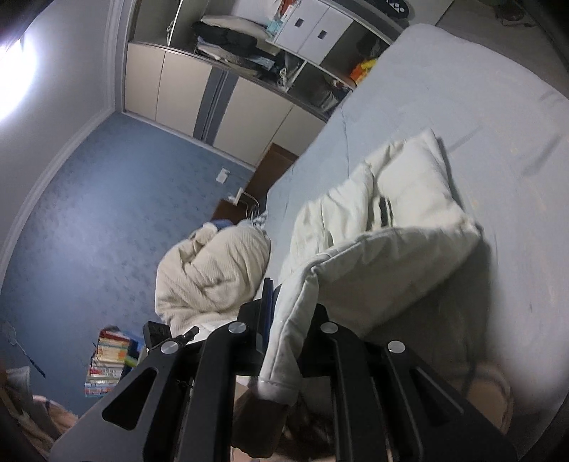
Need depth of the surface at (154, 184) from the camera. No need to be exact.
Maybe 1.7m.
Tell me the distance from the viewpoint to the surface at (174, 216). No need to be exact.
Approximately 1.7m.
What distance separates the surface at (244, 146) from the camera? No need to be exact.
Approximately 2.0m.
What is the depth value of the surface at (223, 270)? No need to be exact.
Around 1.0m.
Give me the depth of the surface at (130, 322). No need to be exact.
1.2m from the camera.
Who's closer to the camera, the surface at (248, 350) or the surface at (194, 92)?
The surface at (248, 350), it seems.
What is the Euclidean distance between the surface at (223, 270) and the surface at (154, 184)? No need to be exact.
1.3m
